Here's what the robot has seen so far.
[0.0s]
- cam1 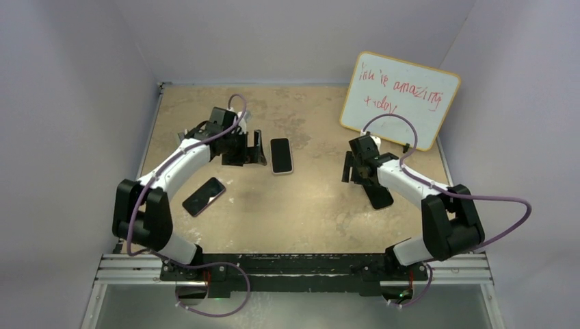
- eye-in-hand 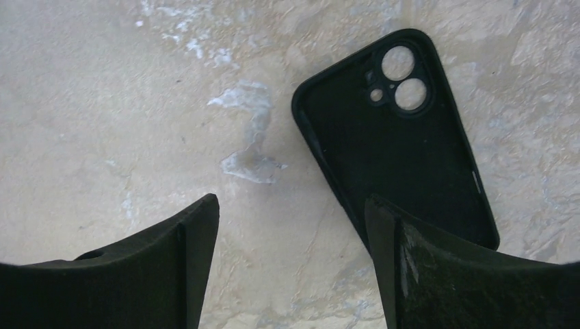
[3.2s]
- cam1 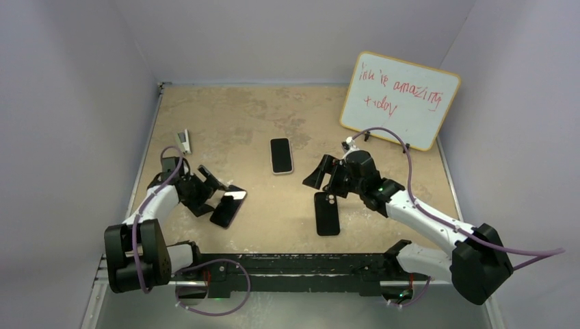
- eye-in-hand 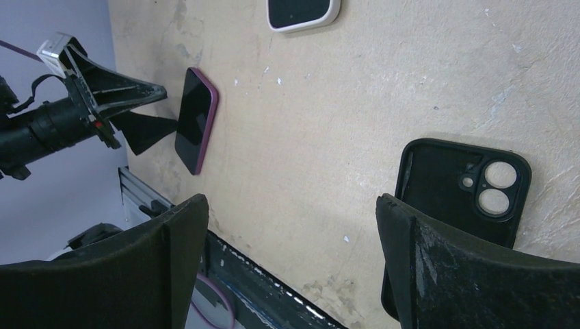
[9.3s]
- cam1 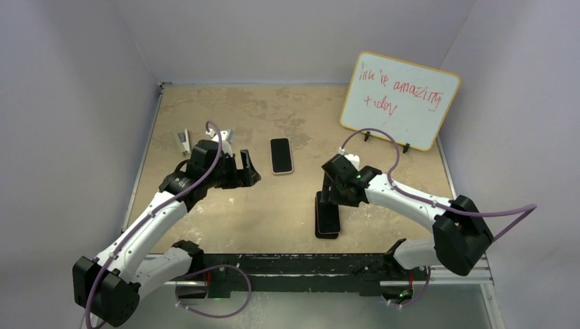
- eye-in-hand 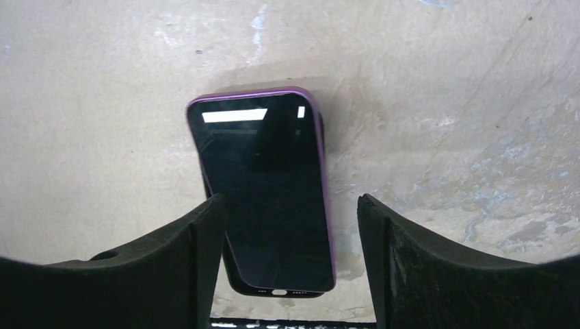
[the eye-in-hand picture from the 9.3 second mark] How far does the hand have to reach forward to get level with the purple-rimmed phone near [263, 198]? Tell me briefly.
Approximately 0.014m.
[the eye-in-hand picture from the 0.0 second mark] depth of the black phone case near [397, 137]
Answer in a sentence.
I'd estimate 0.162m.
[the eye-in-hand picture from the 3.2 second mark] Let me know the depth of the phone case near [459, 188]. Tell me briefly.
0.195m.
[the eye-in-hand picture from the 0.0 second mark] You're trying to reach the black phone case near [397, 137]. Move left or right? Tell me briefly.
Right.
